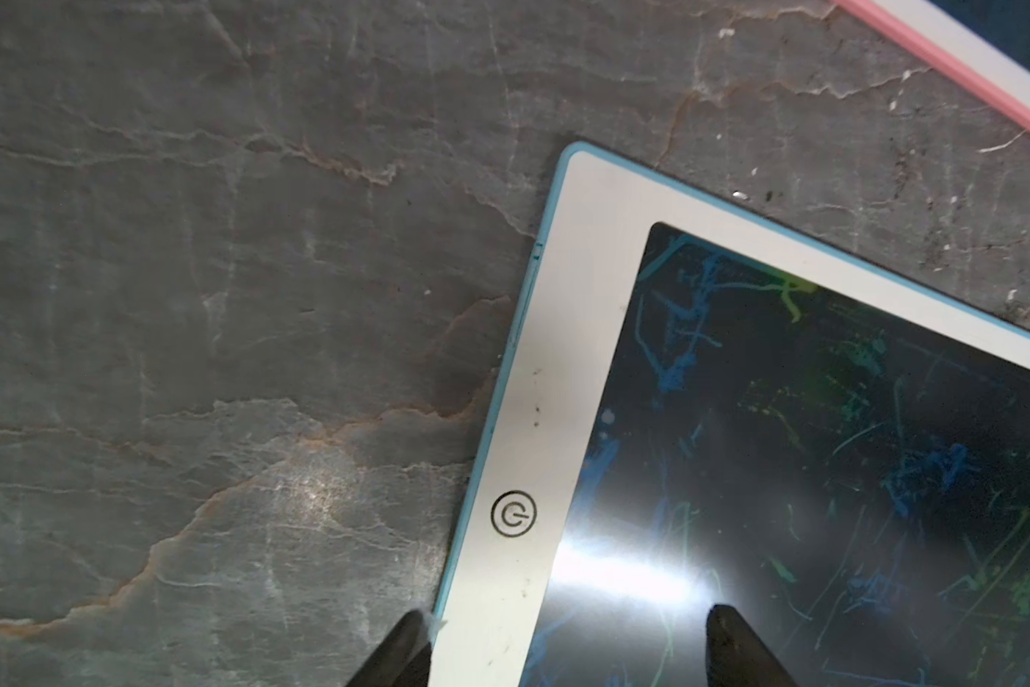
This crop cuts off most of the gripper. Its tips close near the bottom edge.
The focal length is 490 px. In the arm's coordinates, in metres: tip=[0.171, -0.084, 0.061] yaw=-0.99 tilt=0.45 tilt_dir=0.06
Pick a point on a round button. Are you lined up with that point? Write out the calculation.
Round button: pixel (513, 511)
Going straight down, the gripper lands at: (528, 542)
Gap right in the image ~ -0.003 m
Gap up in the image ~ 0.009 m
Image right, in the arm's axes = (cos(yaw), sin(yaw)) = (cos(-0.99), sin(-0.99)) = (0.549, -0.836)
Image up, in the arm's axes = (-sin(yaw), cos(yaw)) = (0.836, 0.549)
Move = gap right * image right + gap up * image up = -0.003 * (0.549, -0.836) + 0.009 * (0.836, 0.549) = (0.006, 0.007) m
New position = tip + move = (0.171, -0.084) + (0.006, 0.007) = (0.177, -0.077) m
Distance to move = sqrt(0.006**2 + 0.007**2) = 0.009 m
Lined up (within 0.02 m)? 0.009 < 0.02, so yes
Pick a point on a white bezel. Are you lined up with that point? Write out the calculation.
White bezel: pixel (611, 202)
Going straight down, the gripper lands at: (528, 542)
Gap right in the image ~ 0.023 m
Gap up in the image ~ 0.090 m
Image right, in the arm's axes = (cos(yaw), sin(yaw)) = (cos(-0.99), sin(-0.99)) = (0.549, -0.836)
Image up, in the arm's axes = (-sin(yaw), cos(yaw)) = (0.836, 0.549)
Move = gap right * image right + gap up * image up = 0.023 * (0.549, -0.836) + 0.090 * (0.836, 0.549) = (0.088, 0.030) m
New position = tip + move = (0.171, -0.084) + (0.088, 0.030) = (0.259, -0.054) m
Distance to move = sqrt(0.088**2 + 0.030**2) = 0.093 m
Lined up (within 0.02 m)? 0.093 >= 0.02, so no
